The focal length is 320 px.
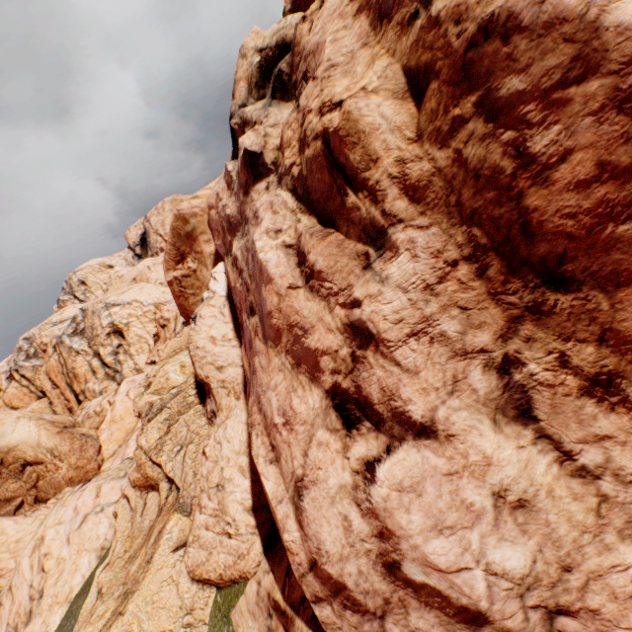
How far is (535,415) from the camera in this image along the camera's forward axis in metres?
1.94

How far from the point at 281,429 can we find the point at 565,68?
327 centimetres

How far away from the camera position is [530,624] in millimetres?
2018

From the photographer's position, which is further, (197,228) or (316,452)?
(197,228)

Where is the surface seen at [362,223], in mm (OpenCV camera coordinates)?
(404, -794, 2719)

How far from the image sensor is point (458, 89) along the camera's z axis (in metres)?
2.04

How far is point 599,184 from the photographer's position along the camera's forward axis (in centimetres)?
153

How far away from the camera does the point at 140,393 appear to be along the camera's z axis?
798cm

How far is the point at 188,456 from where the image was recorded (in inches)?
239

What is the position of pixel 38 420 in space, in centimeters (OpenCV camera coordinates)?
(-2040, 764, 2319)

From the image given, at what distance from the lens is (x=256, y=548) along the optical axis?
4.54 meters

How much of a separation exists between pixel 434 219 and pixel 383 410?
1455 mm

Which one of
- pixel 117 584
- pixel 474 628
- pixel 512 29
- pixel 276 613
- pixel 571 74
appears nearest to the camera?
pixel 571 74

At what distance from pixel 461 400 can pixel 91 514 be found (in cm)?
1244

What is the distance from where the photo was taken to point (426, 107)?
2.33 meters

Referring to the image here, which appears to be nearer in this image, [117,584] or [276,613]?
[276,613]

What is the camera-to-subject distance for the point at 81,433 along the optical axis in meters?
26.3

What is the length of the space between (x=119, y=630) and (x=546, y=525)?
6769mm

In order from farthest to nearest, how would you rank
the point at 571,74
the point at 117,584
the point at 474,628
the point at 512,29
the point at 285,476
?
the point at 117,584, the point at 285,476, the point at 474,628, the point at 512,29, the point at 571,74

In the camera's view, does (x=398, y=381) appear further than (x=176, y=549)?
No

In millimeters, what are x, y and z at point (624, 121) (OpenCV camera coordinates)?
(1393, -876, 1427)

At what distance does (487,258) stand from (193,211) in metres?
7.63

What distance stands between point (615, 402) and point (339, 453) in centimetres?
184
